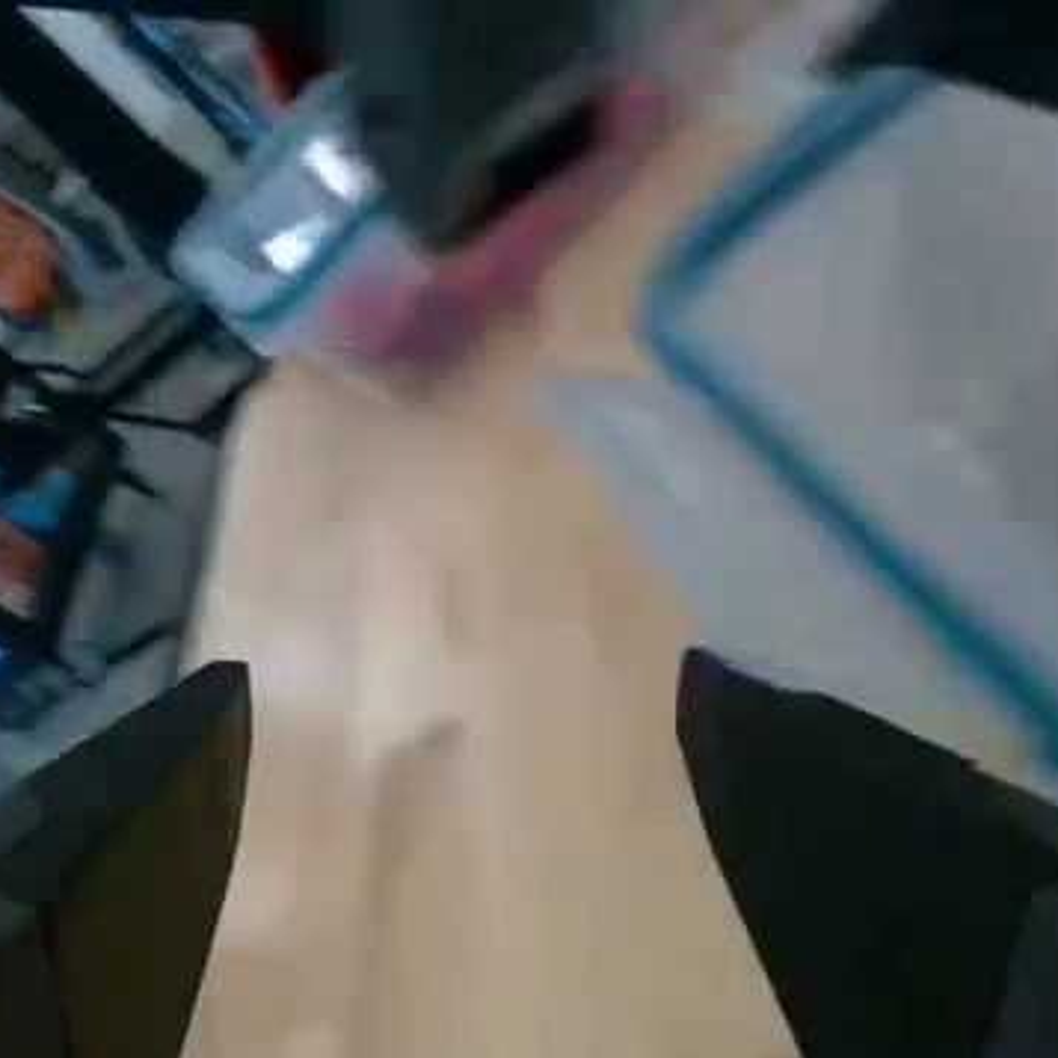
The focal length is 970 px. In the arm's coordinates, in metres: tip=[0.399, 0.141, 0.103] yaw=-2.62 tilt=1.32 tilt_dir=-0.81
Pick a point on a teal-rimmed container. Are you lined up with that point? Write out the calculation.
Teal-rimmed container: at (985, 354)
Where the gripper would land if lowered vertically: (894, 1008)
Offset right in the image ≈ 0.076 m
Offset up in the image ≈ 0.127 m
Image right, in the arm's axes = (cos(yaw), sin(yaw)) = (cos(-2.62), sin(-2.62)) = (-0.867, -0.498)
Image up, in the arm's axes = (-sin(yaw), cos(yaw)) = (0.498, -0.867)
Move = offset right · image right + offset up · image up = 0.076 · (-0.867, -0.498) + 0.127 · (0.498, -0.867) = (-0.003, -0.148) m
Goal = tip + move = (0.399, 0.141) + (-0.003, -0.148) = (0.396, -0.007) m
Length of the move = √((-0.003)² + (-0.148)²) = 0.148 m
Lined up (within 0.02 m)? 0.148 ≥ 0.02, so no
